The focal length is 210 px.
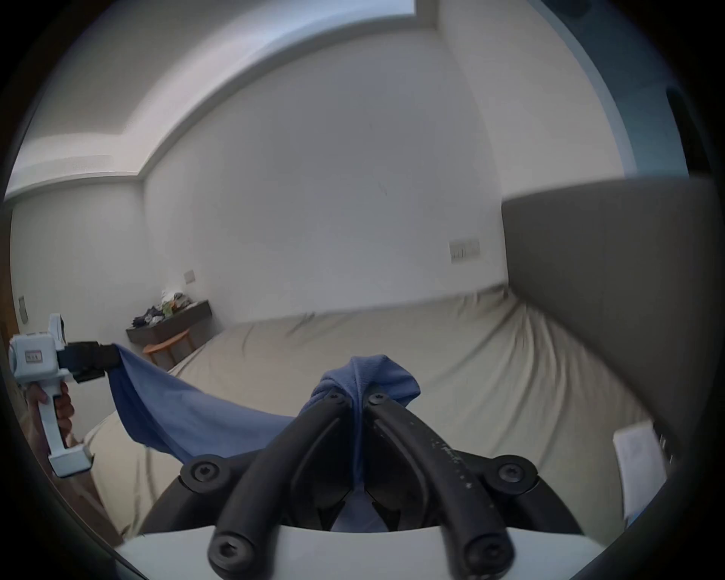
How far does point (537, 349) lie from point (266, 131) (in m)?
1.859

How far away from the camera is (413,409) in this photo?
493mm

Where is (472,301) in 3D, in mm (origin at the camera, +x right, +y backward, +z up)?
(588, -1052, -56)

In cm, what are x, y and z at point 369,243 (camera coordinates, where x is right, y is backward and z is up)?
(4.0, -120.6, 27.0)

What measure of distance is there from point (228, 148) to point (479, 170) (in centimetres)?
172.0

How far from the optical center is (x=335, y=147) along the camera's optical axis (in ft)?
3.522

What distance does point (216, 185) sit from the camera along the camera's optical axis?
1.271m

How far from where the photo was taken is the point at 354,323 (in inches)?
44.80

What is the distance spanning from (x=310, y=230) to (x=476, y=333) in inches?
41.38

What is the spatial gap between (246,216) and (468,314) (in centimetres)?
149.9

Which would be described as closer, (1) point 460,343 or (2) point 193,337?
(1) point 460,343

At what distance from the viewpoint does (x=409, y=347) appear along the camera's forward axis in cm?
79.2

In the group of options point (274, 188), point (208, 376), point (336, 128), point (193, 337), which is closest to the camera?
point (208, 376)

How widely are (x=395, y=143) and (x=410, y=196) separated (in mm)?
330

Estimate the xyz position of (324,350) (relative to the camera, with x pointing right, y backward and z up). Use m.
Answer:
(-0.165, -0.900, -0.261)

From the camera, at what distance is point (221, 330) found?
164.0 cm

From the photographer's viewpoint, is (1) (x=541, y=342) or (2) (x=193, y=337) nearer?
(1) (x=541, y=342)

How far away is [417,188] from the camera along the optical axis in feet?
3.504

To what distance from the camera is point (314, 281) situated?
52.53 inches

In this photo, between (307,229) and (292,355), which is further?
(307,229)

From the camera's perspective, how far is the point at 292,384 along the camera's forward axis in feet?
2.274

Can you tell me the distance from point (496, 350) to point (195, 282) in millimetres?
2204

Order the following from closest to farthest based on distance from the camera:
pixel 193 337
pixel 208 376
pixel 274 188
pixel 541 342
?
pixel 541 342 → pixel 208 376 → pixel 274 188 → pixel 193 337
